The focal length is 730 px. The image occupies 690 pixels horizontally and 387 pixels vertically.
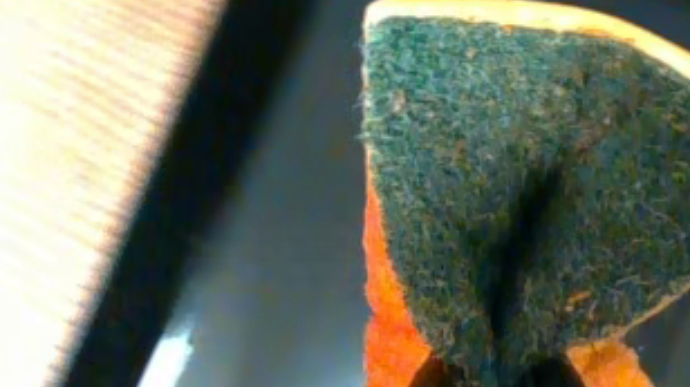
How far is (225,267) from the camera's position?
0.217m

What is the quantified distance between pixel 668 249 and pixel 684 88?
0.019 meters

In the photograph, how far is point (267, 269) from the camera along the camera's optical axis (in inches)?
8.41

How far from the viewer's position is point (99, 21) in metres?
0.230

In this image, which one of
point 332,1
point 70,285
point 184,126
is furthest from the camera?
point 70,285

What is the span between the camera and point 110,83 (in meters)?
0.229

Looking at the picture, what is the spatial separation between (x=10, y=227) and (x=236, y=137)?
0.080 metres

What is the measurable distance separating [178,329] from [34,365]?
47mm

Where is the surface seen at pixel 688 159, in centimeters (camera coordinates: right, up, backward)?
(4.0, 0.4, -7.9)

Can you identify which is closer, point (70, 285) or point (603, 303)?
point (603, 303)

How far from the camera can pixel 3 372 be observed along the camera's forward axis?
0.789 feet

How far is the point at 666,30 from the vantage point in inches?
7.04

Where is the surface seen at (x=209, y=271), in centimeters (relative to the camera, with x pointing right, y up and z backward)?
(-3.6, -2.1, -21.8)

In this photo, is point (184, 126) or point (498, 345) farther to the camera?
point (184, 126)

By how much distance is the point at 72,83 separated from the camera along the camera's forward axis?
0.233m

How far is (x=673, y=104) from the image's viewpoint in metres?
0.079
